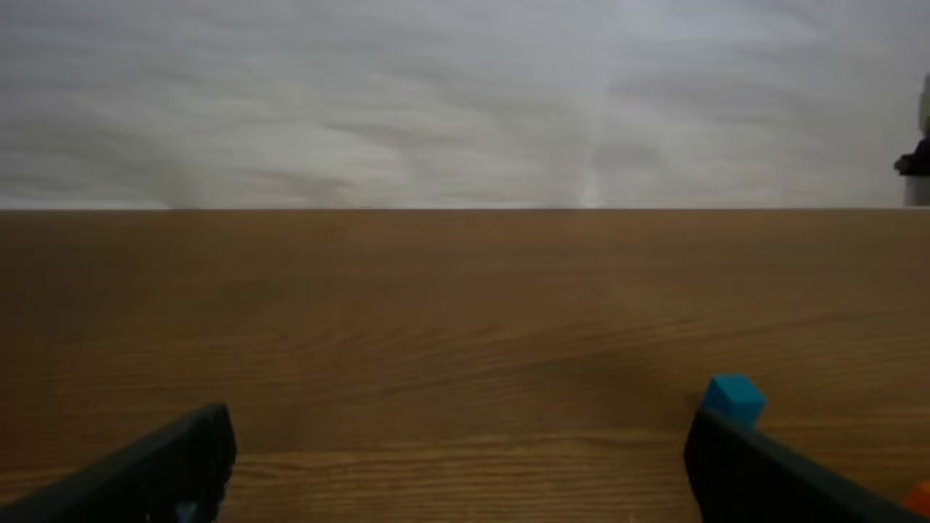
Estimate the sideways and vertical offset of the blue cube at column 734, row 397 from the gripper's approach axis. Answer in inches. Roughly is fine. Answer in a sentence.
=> Go 7 inches right and 6 inches down.
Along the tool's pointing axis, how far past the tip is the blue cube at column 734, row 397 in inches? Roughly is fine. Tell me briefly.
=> Still 7 inches.
